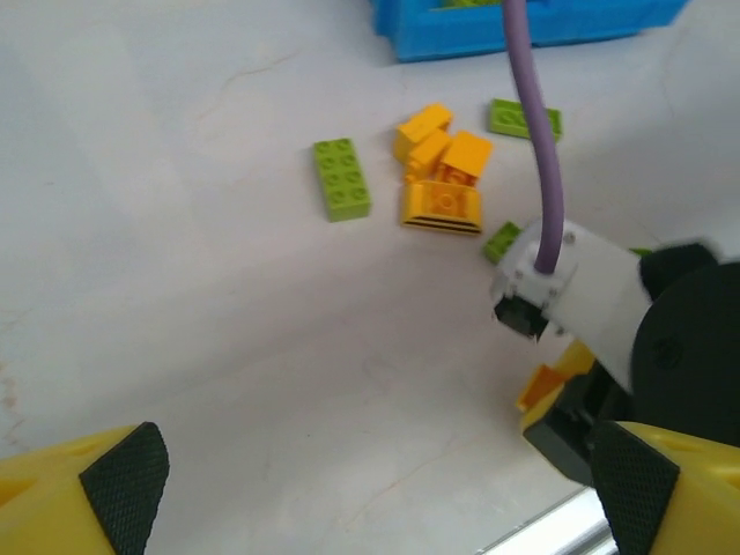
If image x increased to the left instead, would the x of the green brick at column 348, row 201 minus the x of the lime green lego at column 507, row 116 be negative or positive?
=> positive
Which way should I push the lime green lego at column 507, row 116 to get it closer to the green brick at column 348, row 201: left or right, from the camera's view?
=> left
